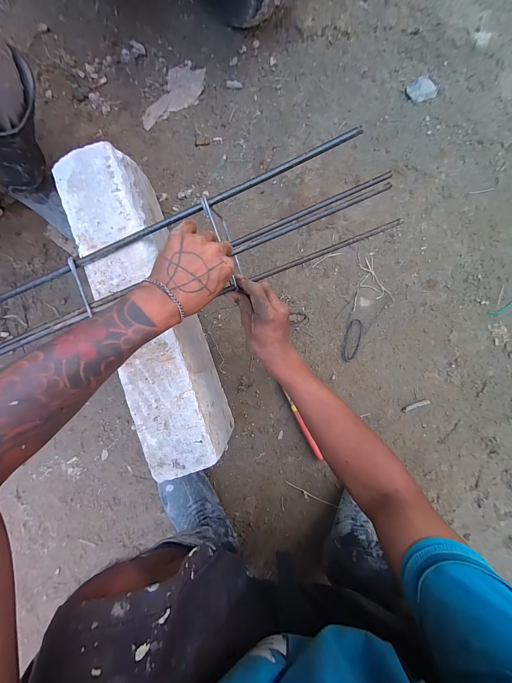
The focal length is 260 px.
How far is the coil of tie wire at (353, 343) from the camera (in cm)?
53.8
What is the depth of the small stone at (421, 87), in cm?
53.3
